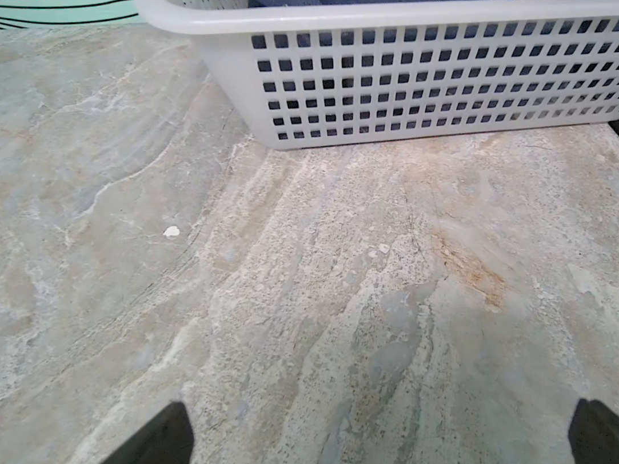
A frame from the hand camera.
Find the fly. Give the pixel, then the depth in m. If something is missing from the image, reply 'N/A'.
N/A

please estimate depth for the white perforated basket at column 440, row 83
Round it. If something is missing from the image, reply 'N/A'.
approximately 0.21 meters

